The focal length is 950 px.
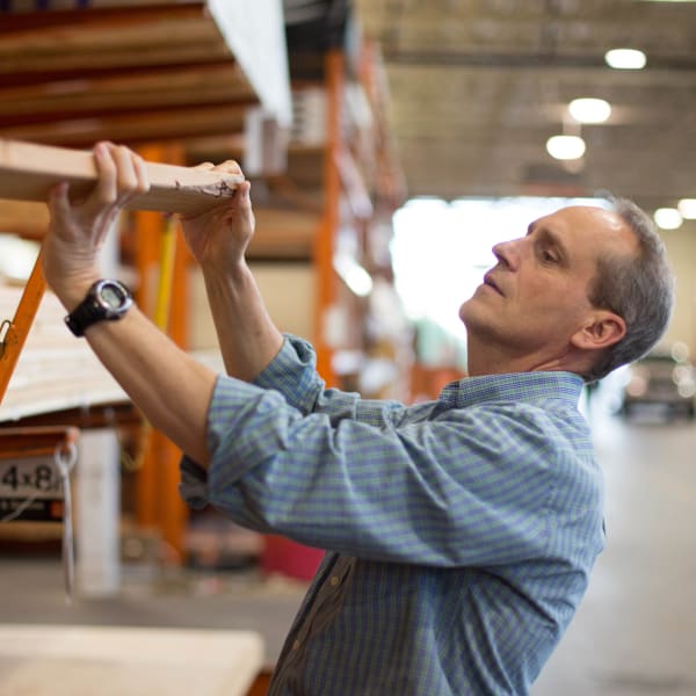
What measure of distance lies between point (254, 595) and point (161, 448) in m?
1.11

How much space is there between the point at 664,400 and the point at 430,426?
64.9ft

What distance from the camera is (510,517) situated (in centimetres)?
138

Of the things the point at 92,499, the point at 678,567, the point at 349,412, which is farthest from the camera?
the point at 678,567

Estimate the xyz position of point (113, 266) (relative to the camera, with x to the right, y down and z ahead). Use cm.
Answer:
(-109, -38, 444)

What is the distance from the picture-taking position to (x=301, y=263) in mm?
6676

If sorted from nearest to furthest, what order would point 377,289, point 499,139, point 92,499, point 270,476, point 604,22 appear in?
point 270,476 < point 92,499 < point 377,289 < point 604,22 < point 499,139

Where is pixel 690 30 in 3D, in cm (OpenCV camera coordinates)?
(479, -443, 1330)

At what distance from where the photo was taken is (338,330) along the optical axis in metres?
5.77

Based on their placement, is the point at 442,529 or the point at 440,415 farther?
the point at 440,415

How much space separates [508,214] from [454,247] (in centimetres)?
178

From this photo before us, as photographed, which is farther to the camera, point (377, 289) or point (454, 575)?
point (377, 289)

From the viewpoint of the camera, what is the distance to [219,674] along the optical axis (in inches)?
114

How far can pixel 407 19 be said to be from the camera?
1319 cm

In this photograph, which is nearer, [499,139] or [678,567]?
[678,567]

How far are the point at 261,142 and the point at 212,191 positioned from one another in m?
2.30

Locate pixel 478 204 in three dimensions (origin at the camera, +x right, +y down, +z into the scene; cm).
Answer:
(361, -396, 2634)

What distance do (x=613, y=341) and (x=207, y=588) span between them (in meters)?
4.28

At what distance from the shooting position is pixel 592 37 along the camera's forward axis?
13.3 meters

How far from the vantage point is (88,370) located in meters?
2.12

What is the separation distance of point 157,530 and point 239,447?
5052 mm

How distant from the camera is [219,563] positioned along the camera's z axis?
5.94 metres

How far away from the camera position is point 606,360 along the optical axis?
1.78m
